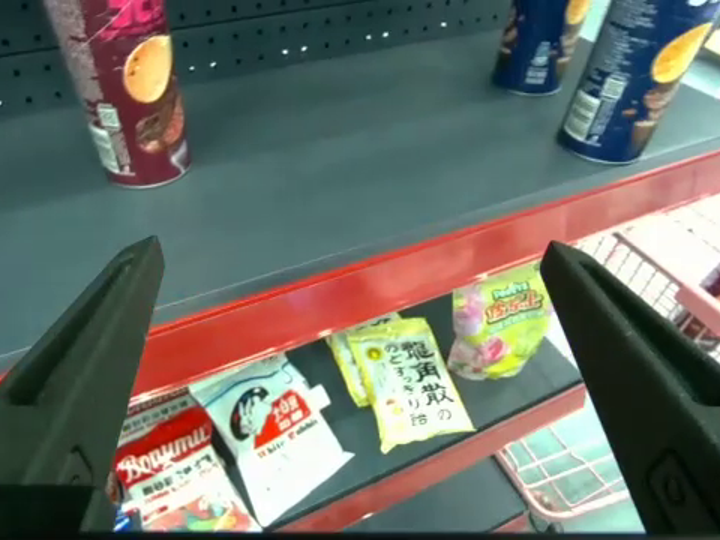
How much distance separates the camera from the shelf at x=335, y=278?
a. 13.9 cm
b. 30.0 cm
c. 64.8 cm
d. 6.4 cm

b

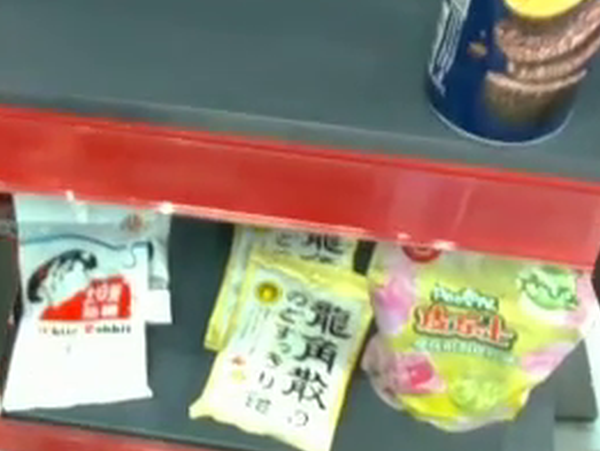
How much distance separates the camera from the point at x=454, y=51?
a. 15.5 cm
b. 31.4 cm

b

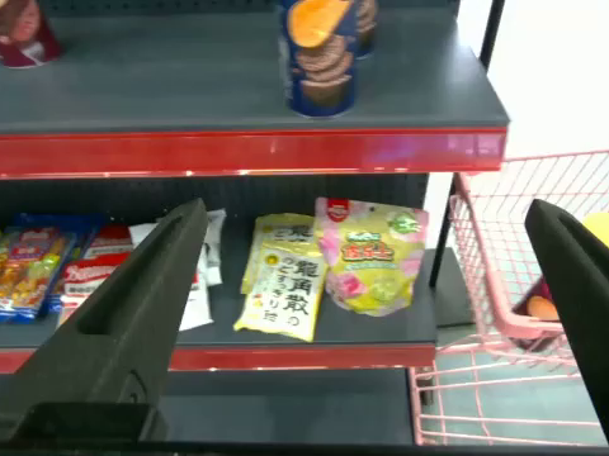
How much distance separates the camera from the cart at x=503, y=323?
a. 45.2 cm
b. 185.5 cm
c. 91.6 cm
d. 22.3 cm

a

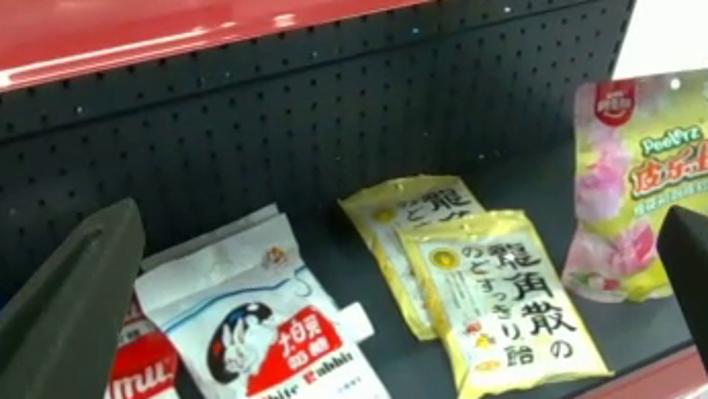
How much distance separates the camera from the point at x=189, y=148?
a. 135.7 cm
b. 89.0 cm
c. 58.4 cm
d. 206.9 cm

c

